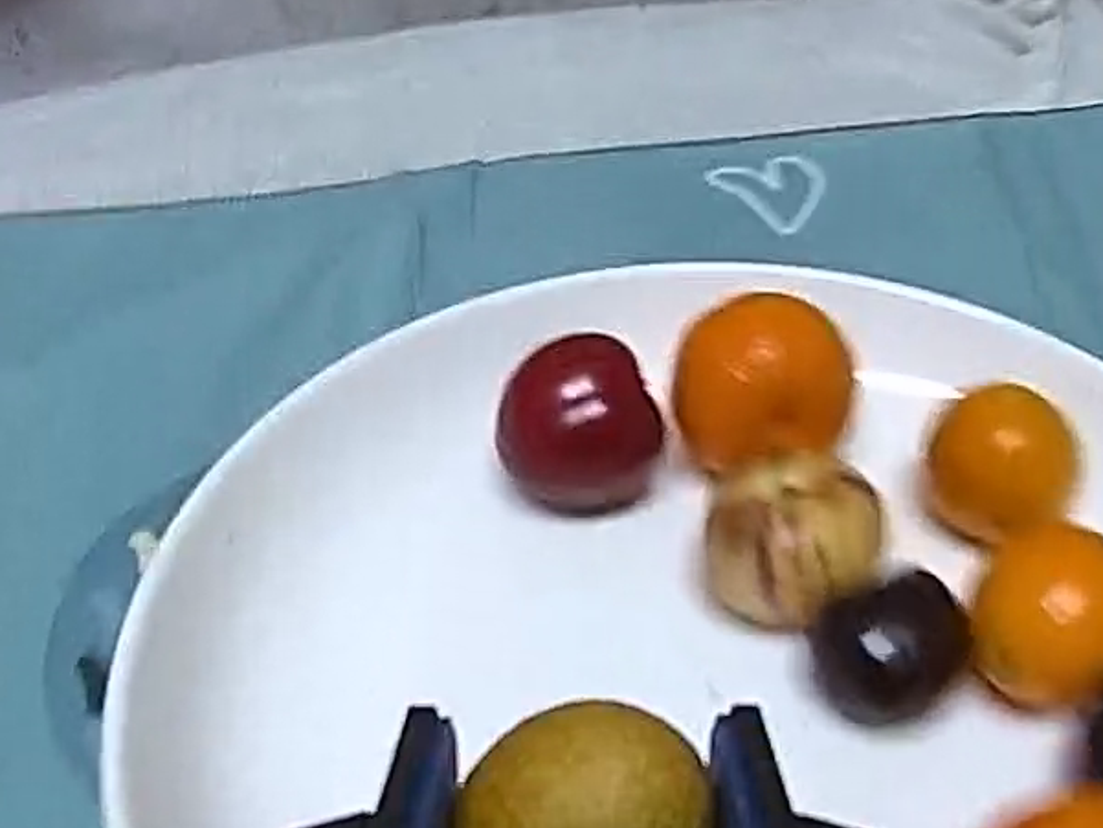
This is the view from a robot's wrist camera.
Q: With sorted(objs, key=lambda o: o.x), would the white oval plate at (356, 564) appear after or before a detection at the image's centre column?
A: Before.
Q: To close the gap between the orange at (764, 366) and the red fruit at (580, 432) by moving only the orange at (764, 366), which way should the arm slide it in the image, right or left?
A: Left.
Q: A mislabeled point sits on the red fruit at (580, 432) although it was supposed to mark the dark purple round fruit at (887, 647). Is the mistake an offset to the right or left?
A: Left.
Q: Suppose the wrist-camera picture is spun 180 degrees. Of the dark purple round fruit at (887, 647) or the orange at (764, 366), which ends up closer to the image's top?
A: The dark purple round fruit.
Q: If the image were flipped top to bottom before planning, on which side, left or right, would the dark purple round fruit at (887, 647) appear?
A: Right.
